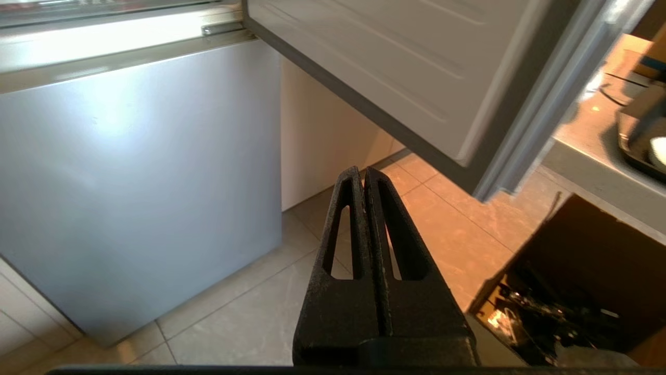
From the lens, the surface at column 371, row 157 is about one thousand four hundred twelve millimetres away.
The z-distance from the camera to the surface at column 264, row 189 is nine hundred fifty-four millimetres.
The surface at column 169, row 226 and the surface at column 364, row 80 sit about five hundred ninety-eight millimetres from each other.
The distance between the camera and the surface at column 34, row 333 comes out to eight hundred thirty millimetres.
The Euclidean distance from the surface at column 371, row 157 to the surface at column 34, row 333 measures one thousand one hundred eighty-nine millimetres.
